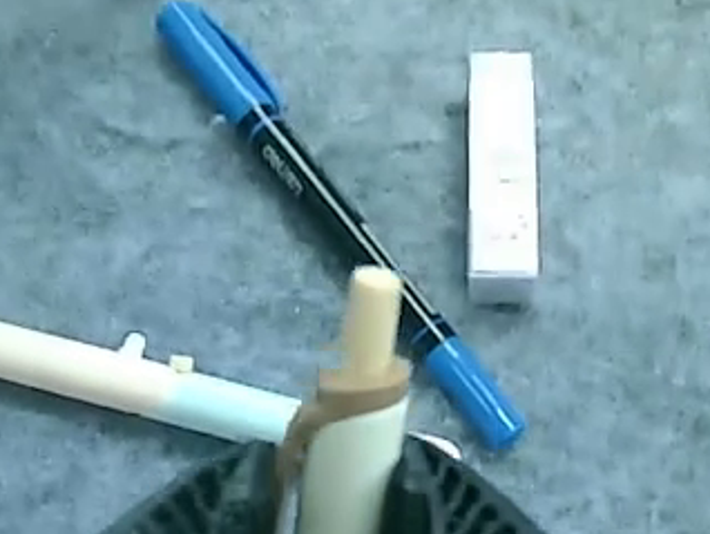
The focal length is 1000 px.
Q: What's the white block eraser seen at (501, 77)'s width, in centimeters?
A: 1.5 cm
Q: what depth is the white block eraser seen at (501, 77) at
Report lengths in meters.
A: 0.238 m
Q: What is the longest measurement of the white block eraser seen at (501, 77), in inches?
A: 2.4 in
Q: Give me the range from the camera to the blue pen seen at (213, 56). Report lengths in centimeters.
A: 24.8 cm
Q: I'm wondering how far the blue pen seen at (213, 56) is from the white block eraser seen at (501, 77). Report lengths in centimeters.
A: 7.1 cm
